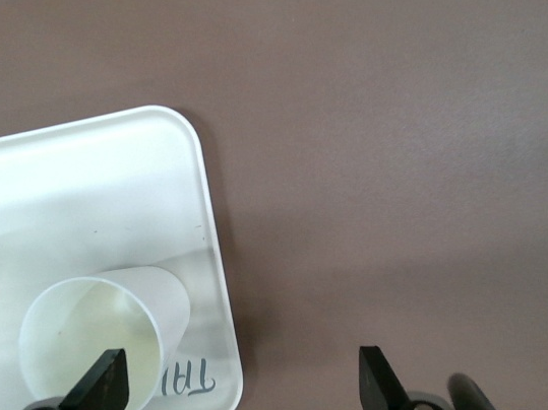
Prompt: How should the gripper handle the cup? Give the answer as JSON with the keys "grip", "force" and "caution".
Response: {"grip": "pinch across the side wall or the rim", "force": "gentle", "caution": "it is lying on its side and may roll"}

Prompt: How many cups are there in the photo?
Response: There is one cup.

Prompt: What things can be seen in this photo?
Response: A white cup lying on a white tray with dark lettering, a brown surface, and the dark gripper fingers are in view.

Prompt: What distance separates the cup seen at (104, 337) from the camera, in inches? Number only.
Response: 11.0

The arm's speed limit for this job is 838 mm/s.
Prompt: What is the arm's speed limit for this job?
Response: The arm's speed limit is 838 mm/s.

